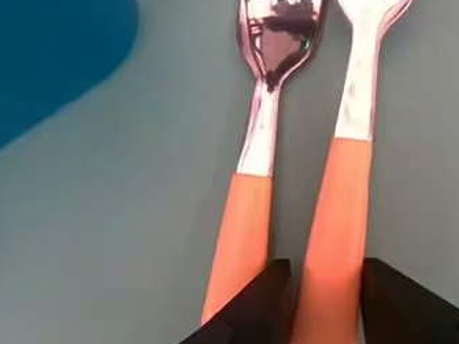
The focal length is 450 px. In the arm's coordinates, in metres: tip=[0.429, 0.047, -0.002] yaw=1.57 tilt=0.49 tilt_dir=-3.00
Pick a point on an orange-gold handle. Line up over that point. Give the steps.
Orange-gold handle: at (243, 237)
Where the gripper would land: (323, 276)
Error right in the picture ~ -0.019 m
Error up in the picture ~ 0.010 m
Picture right, in the arm's axes = (cos(yaw), sin(yaw)) = (cos(1.57), sin(1.57)) = (0.001, 1.000)
Picture up, in the arm's axes = (-sin(yaw), cos(yaw)) = (-1.000, 0.001)
Move = error right * picture right + error up * picture up = -0.019 * (0.001, 1.000) + 0.010 * (-1.000, 0.001) = (-0.010, -0.019) m
Target = tip + move = (0.429, 0.047) + (-0.010, -0.019) = (0.419, 0.028) m
Distance to move = sqrt((-0.010)**2 + (-0.019)**2) = 0.021 m
Lined up already (within 0.02 m)? 0.021 >= 0.02, so no
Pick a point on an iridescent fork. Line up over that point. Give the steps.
Iridescent fork: at (280, 22)
Where the gripper would land: (323, 276)
Error right in the picture ~ -0.010 m
Error up in the picture ~ 0.066 m
Picture right, in the arm's axes = (cos(yaw), sin(yaw)) = (cos(1.57), sin(1.57)) = (0.001, 1.000)
Picture up, in the arm's axes = (-sin(yaw), cos(yaw)) = (-1.000, 0.001)
Move = error right * picture right + error up * picture up = -0.010 * (0.001, 1.000) + 0.066 * (-1.000, 0.001) = (-0.066, -0.010) m
Target = tip + move = (0.429, 0.047) + (-0.066, -0.010) = (0.363, 0.037) m
Distance to move = sqrt((-0.066)**2 + (-0.010)**2) = 0.067 m
Lined up already (within 0.02 m)? 0.067 >= 0.02, so no
